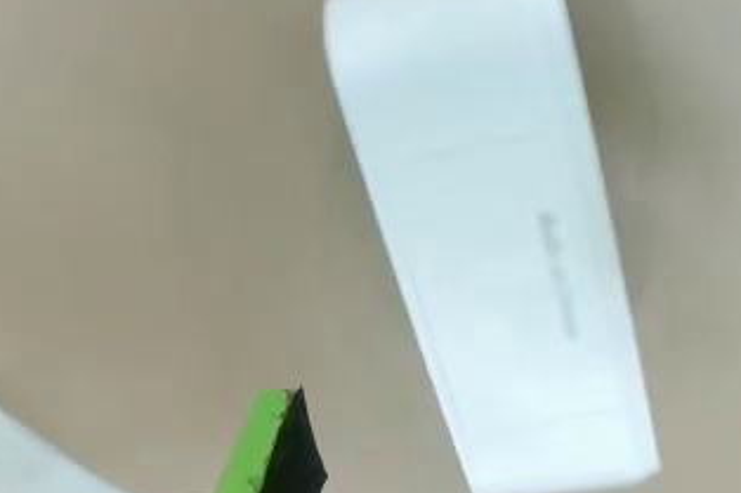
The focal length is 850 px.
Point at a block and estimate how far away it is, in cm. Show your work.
Position in the image: (487, 196)
Opposite edges: (384, 245), (606, 196)
Apparent size = √((606 - 384)² + (245 - 196)²) = 227 px
True size ≈ 4.6 cm
Distance = focal length × true size / apparent size = 850 × 4.6 / 227 = 17.2 cm
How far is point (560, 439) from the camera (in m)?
0.19
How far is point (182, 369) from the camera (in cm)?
27.0
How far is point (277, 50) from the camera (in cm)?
23.2
